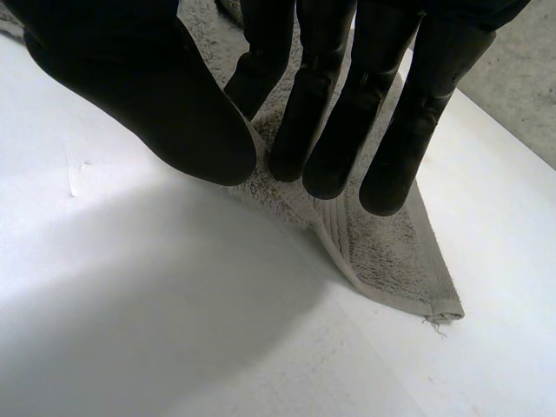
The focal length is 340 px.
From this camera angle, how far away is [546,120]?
51.1 centimetres

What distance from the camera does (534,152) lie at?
0.528 m

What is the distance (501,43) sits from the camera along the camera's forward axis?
523mm

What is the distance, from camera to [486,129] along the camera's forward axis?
0.496m

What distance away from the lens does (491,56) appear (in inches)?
21.13
